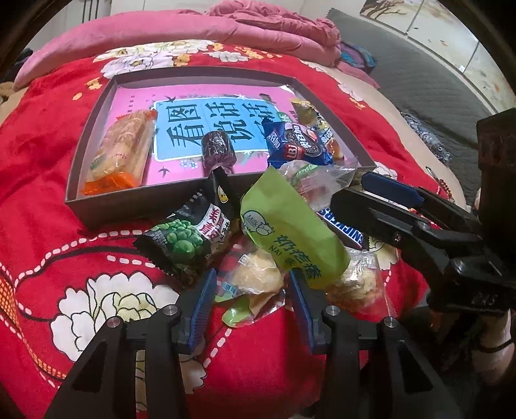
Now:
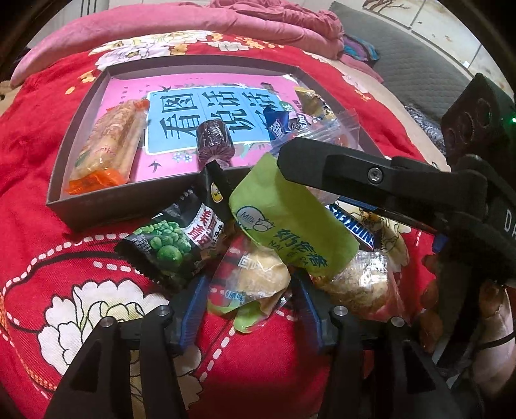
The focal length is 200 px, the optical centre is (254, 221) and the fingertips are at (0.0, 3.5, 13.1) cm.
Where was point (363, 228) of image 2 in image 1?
[353, 228]
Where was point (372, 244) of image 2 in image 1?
[360, 243]
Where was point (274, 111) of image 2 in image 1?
[272, 122]
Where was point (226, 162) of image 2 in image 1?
[229, 169]
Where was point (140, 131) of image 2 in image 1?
[149, 139]
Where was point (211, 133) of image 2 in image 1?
[215, 143]
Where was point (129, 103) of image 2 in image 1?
[139, 113]
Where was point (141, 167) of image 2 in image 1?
[151, 172]
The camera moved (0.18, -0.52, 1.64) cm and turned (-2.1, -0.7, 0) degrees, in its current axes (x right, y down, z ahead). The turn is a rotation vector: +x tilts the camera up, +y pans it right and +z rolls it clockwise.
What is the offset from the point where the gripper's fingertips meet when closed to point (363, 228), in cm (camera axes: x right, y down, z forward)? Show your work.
In image 1: (353, 228)
Lens distortion: too large to triangulate
Depth by eye ≈ 14.5 cm
Right of the camera ≈ 8.9 cm
Down from the camera ≈ 0.6 cm
Offset = (right, down, depth) - fingertips = (8.9, 0.6, 14.5) - (0.0, 3.5, 13.1) = (8.9, -2.9, 1.4) cm
Between the fingers? no
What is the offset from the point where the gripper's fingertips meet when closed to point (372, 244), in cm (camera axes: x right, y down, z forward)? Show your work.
In image 1: (360, 243)
Lens distortion: too large to triangulate
Depth by eye ≈ 13.9 cm
Right of the camera ≈ 9.4 cm
Down from the camera ≈ 1.9 cm
Offset = (right, down, depth) - fingertips = (9.4, 1.9, 13.9) - (0.0, 3.5, 13.1) = (9.4, -1.6, 0.8) cm
Between the fingers? no
